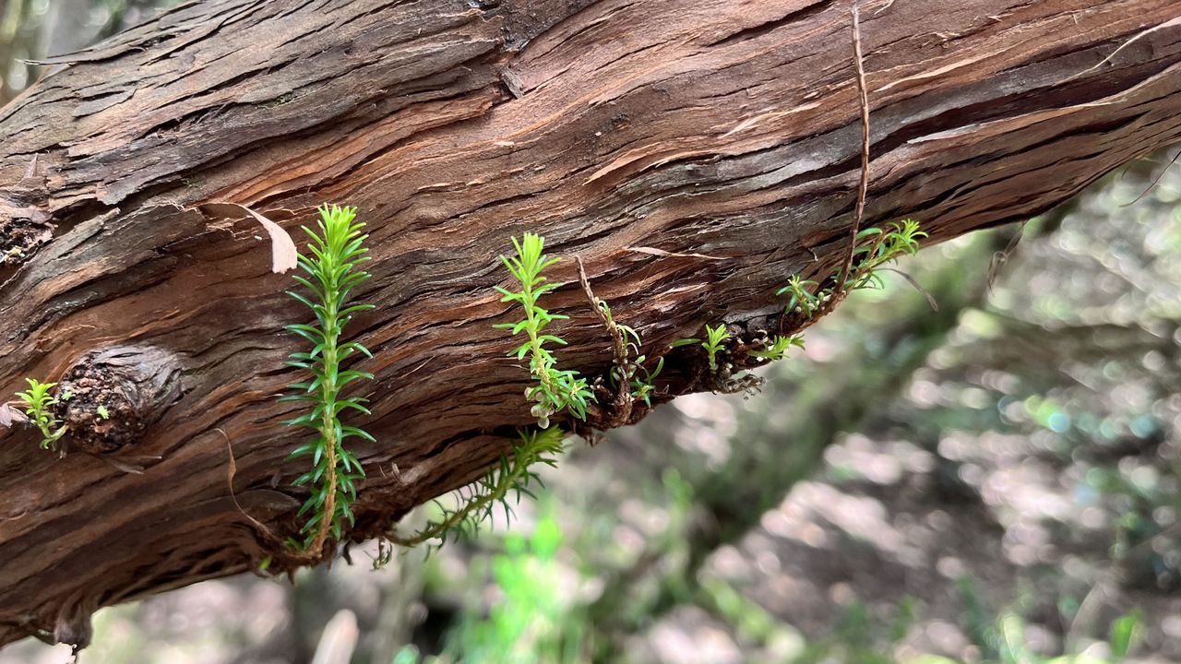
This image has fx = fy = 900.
How wide must the gripper open to fit around the conifer sprout at x=328, y=373, in cm? Leave out the unit.
Answer:
1.7
Does the knot on bark at x=117, y=396 surpass 6.6 centimeters in width?
Answer:
Nope
Work out how far the conifer sprout at x=328, y=373 is from the camera's viewpoint. (Unit: cm) Leave out the unit.
Answer:
18.0
Check the length of the conifer sprout at x=328, y=373. (Unit: cm) Leave out the unit.
Answer:
7.1
What's the range from the camera to the knot on bark at x=117, y=396, in cm? Leave out the unit.
Answer:
18.7
